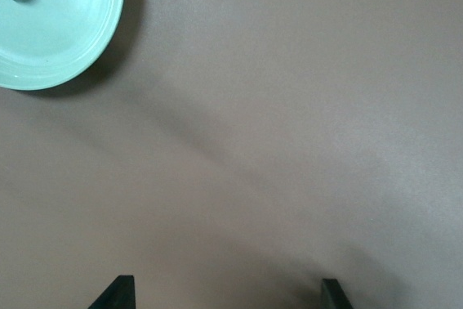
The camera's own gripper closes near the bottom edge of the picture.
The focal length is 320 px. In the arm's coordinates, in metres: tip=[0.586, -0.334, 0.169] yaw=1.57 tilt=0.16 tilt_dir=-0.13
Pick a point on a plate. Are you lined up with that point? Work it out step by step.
Plate: pixel (62, 38)
Going straight down, the gripper lands at: (241, 195)
Gap right in the picture ~ -0.161 m
Gap up in the picture ~ 0.156 m
Picture right, in the arm's axes = (cos(yaw), sin(yaw)) = (cos(1.57), sin(1.57)) = (0.001, 1.000)
Picture up, in the arm's axes = (-sin(yaw), cos(yaw)) = (-1.000, 0.001)
Move = gap right * picture right + gap up * picture up = -0.161 * (0.001, 1.000) + 0.156 * (-1.000, 0.001) = (-0.156, -0.161) m
Goal = tip + move = (0.586, -0.334) + (-0.156, -0.161) = (0.430, -0.495) m
Length of the move = sqrt((-0.156)**2 + (-0.161)**2) = 0.224 m
Lined up (within 0.02 m)? 0.224 >= 0.02, so no
